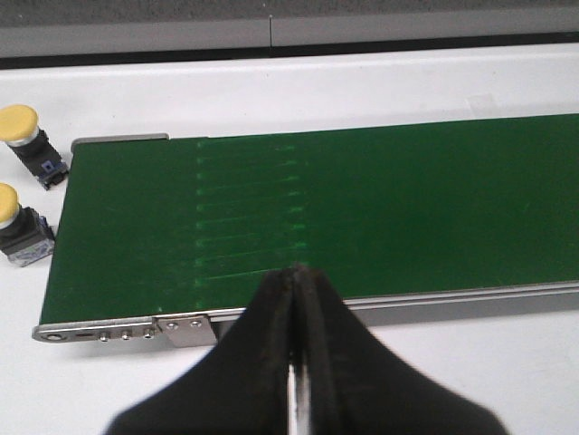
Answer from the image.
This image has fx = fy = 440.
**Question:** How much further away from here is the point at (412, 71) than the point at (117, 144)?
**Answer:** 14.6 centimetres

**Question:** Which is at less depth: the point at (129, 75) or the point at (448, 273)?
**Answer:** the point at (448, 273)

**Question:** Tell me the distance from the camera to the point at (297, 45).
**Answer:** 52.2 centimetres

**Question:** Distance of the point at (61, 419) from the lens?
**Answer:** 32.3 centimetres

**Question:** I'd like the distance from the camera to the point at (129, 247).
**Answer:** 32.1 centimetres

